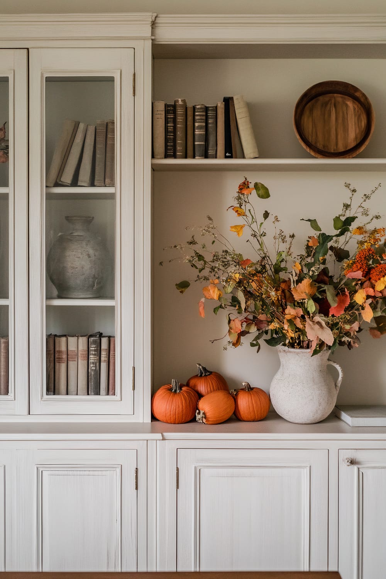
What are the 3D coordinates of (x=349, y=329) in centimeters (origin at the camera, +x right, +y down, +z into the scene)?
(54, 14, 149)

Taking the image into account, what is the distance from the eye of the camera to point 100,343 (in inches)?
63.7

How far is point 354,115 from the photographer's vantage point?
5.68 ft

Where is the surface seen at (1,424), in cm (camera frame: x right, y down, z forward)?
(-70, 49, 159)

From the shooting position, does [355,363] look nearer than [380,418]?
No

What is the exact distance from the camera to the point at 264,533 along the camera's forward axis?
1454mm

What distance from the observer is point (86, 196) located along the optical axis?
161cm

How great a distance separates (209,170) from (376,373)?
114 centimetres

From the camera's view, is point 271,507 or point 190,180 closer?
point 271,507

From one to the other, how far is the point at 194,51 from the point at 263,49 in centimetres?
28

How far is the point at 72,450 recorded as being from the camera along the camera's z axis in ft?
4.82

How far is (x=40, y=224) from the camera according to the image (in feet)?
5.24

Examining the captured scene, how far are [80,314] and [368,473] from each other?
116 cm

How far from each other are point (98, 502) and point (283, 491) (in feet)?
2.06

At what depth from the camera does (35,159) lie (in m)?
1.59

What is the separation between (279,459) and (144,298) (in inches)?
28.8

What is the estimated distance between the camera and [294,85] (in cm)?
186

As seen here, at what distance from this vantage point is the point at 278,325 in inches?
59.9

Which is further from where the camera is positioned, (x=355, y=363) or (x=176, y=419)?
(x=355, y=363)

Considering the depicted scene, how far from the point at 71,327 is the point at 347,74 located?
5.13ft

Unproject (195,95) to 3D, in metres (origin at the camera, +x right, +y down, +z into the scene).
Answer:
(0.01, -0.84, 1.87)
